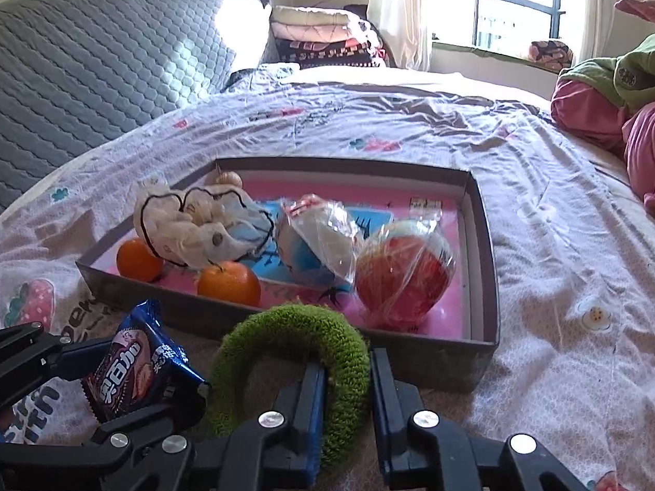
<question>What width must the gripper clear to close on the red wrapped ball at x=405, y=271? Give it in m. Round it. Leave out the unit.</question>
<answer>0.05</answer>
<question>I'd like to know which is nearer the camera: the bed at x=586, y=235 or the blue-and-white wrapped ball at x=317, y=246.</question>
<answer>blue-and-white wrapped ball</answer>
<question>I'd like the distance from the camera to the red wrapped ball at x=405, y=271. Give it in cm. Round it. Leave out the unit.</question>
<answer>14</answer>
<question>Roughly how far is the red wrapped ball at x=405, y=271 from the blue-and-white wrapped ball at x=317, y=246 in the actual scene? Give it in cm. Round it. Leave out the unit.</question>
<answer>6</answer>
